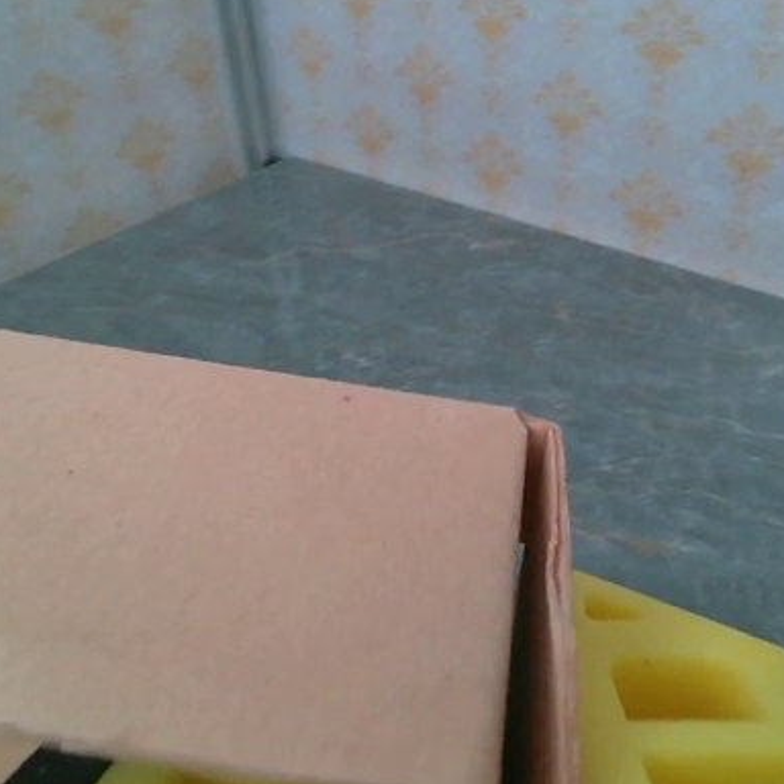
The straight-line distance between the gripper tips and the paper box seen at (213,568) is four centimetres.
